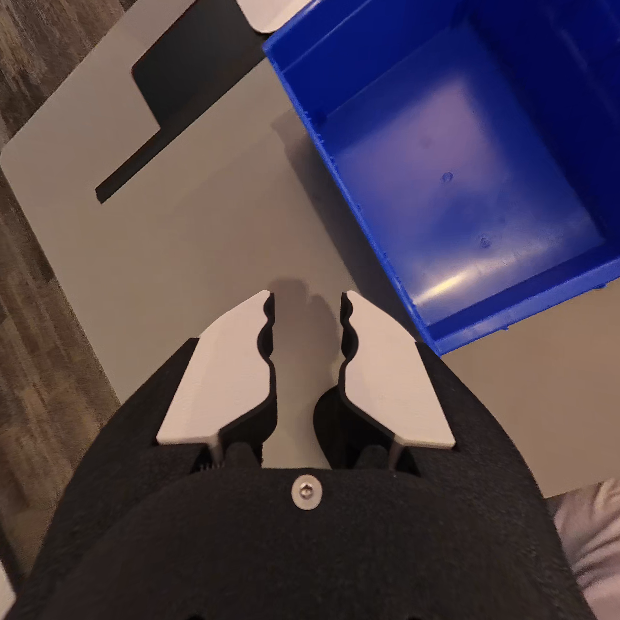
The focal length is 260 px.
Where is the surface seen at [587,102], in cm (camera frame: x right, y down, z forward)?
(22.2, -16.5, 20.8)

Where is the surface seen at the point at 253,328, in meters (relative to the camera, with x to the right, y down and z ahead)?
(-0.021, 0.007, 0.098)

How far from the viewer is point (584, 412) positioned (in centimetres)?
25.5

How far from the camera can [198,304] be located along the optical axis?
348 millimetres

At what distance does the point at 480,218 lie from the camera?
266mm

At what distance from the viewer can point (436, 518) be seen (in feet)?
0.15

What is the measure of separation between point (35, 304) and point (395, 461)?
2.04m

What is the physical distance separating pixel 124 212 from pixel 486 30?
1.529ft

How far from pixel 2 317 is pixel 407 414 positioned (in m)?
2.28

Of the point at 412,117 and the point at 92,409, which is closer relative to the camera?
the point at 412,117

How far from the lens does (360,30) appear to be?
224mm

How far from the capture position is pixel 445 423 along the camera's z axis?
6.7 cm

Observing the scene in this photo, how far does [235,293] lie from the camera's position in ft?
1.10

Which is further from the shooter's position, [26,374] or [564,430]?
[26,374]

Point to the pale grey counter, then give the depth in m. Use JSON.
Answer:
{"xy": [174, 241], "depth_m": 0.350}

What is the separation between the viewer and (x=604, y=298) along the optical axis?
0.25 meters

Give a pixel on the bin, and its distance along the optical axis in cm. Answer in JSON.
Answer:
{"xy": [379, 110], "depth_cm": 28.1}

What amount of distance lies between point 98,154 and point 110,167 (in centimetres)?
2.8

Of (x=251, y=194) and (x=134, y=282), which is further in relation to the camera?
(x=134, y=282)

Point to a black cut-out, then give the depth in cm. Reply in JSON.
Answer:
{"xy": [188, 77], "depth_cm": 33.1}
